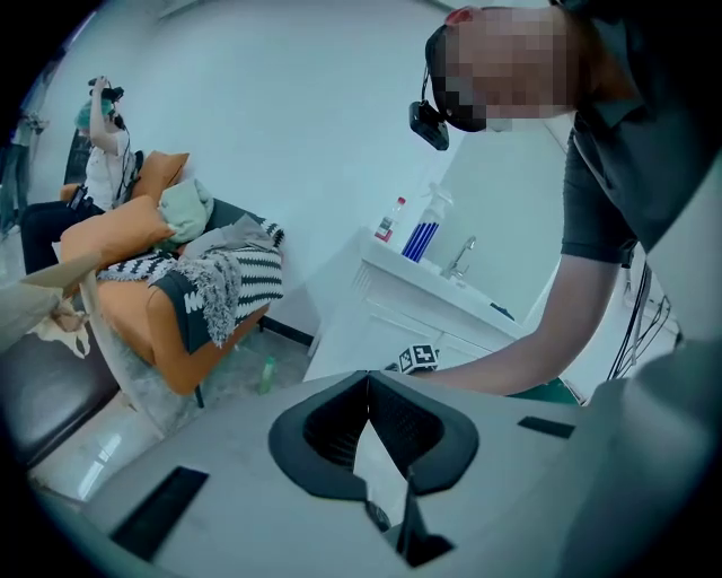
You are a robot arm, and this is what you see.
Relative to the camera, point (328, 222) is deeper than the spray bottle at (424, 235) by 37 cm.
Point (282, 331) appears at a camera distance of 102 cm.
In camera coordinates, point (319, 285) has a depth of 93 cm.
Comparing point (260, 165) and point (291, 355), the more distant object is point (291, 355).
From the viewpoint of this photo, point (241, 341) is 84 cm away.
